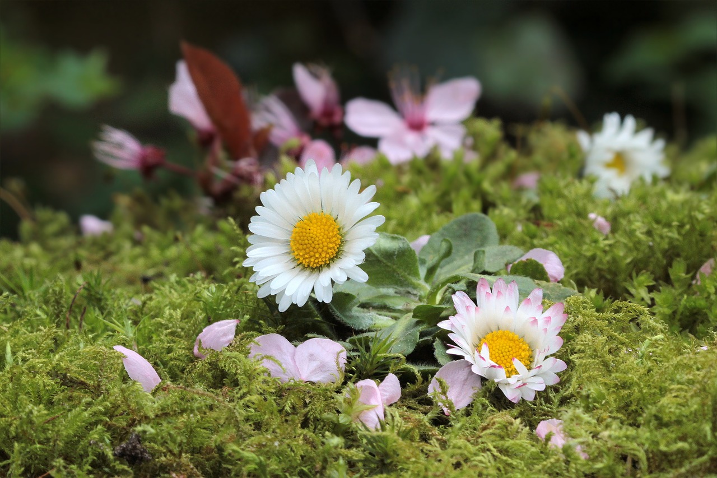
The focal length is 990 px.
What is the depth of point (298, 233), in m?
0.158
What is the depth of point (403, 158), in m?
0.238
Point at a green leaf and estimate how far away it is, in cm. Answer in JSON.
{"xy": [461, 242], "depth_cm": 17.8}
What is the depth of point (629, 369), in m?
0.152
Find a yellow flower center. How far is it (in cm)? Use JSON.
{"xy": [315, 240], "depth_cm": 15.7}
